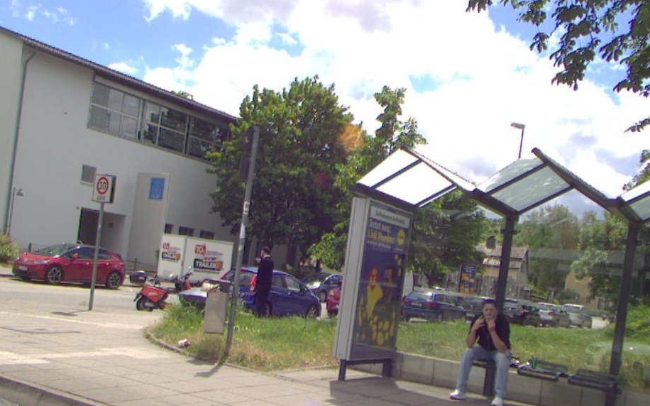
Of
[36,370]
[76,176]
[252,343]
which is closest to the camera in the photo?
[36,370]

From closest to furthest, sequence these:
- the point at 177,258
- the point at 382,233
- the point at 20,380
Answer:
1. the point at 20,380
2. the point at 382,233
3. the point at 177,258

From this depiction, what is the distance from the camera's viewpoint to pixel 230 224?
45377 millimetres

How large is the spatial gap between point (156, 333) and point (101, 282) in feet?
52.9

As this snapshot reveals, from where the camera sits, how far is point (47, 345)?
910 cm

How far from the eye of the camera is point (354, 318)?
8826mm

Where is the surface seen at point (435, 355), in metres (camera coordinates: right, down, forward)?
(1.59, 2.13, 10.02)

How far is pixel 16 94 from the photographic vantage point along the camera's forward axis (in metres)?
36.6

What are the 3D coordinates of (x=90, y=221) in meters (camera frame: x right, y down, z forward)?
(-14.59, 1.15, 43.25)

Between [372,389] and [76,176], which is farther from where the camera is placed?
[76,176]

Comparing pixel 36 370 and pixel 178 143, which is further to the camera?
pixel 178 143

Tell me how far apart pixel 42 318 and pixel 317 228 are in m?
37.5

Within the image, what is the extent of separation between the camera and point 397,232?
31.8ft

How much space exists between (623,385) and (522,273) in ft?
243

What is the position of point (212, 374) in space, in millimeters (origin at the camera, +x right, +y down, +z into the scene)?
(-1365, 1993, 8285)

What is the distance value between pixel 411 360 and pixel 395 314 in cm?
69

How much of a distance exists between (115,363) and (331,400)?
2687 millimetres

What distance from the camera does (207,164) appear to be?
47.3m

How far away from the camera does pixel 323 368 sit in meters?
9.81

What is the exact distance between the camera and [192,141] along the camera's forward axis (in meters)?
46.2

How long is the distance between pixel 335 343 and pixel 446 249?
53.0 metres

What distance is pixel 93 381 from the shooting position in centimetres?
686

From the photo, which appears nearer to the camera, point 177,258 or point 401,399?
point 401,399
